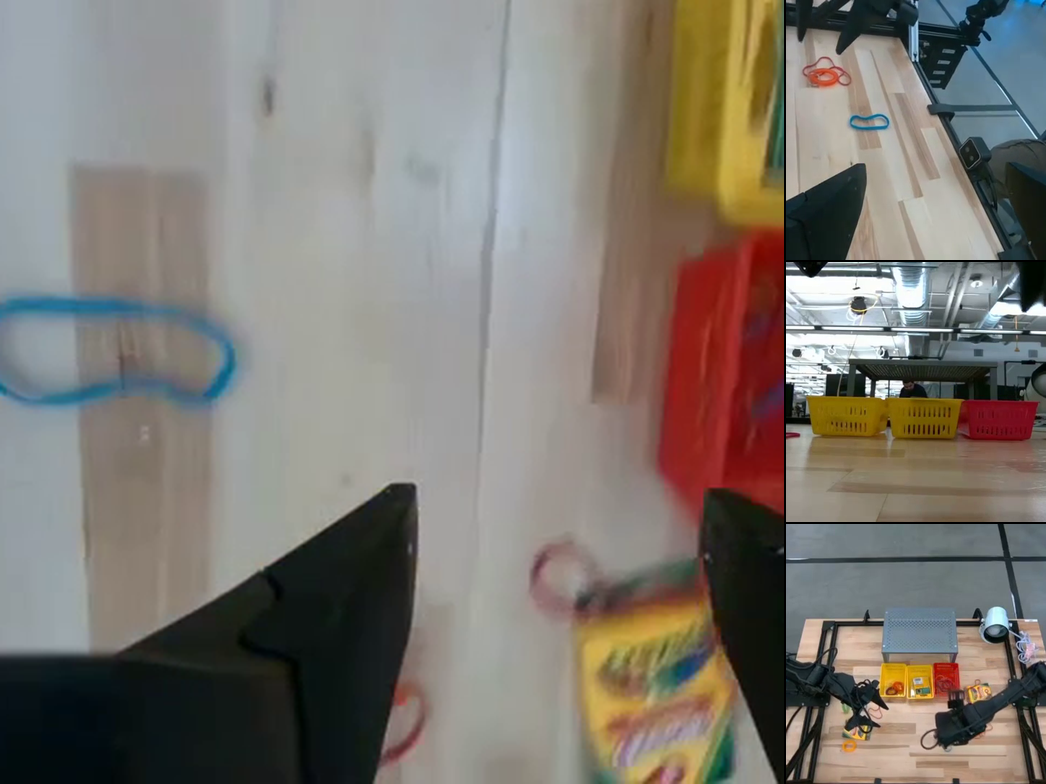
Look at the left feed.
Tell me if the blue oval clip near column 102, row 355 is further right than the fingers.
no
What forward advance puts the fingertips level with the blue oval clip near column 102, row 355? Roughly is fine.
11 cm
